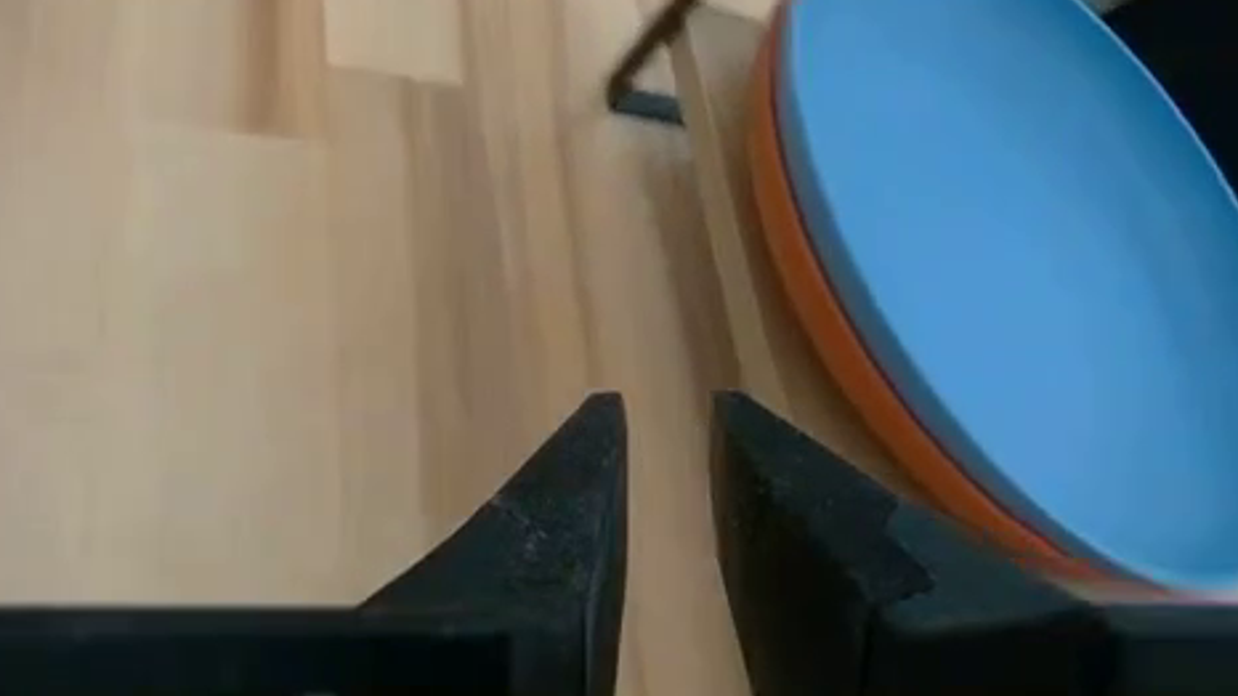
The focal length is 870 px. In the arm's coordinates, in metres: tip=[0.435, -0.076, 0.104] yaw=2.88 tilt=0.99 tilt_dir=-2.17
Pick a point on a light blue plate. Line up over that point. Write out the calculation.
Light blue plate: at (1026, 245)
Going straight down, the gripper lands at: (415, 586)
Gap right in the picture ≈ 0.158 m
Gap up in the picture ≈ 0.102 m
Picture right, in the arm's axes = (cos(yaw), sin(yaw)) = (cos(2.88), sin(2.88)) = (-0.966, 0.259)
Picture up, in the arm's axes = (-sin(yaw), cos(yaw)) = (-0.259, -0.966)
Move = gap right × picture right + gap up × picture up = 0.158 × (-0.966, 0.259) + 0.102 × (-0.259, -0.966) = (-0.179, -0.058) m
New position = tip + move = (0.435, -0.076) + (-0.179, -0.058) = (0.256, -0.134) m
Distance to move = √((-0.179)² + (-0.058)²) = 0.188 m
Lined up before moving (within 0.02 m)? 0.188 ≥ 0.02, so no
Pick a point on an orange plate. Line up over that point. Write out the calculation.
Orange plate: at (867, 402)
Going straight down, the gripper lands at: (415, 586)
Gap right in the picture ≈ 0.072 m
Gap up in the picture ≈ 0.032 m
Picture right, in the arm's axes = (cos(yaw), sin(yaw)) = (cos(2.88), sin(2.88)) = (-0.966, 0.259)
Picture up, in the arm's axes = (-sin(yaw), cos(yaw)) = (-0.259, -0.966)
Move = gap right × picture right + gap up × picture up = 0.072 × (-0.966, 0.259) + 0.032 × (-0.259, -0.966) = (-0.078, -0.012) m
New position = tip + move = (0.435, -0.076) + (-0.078, -0.012) = (0.357, -0.088) m
Distance to move = √((-0.078)² + (-0.012)²) = 0.079 m
Lined up before moving (within 0.02 m)? 0.079 ≥ 0.02, so no
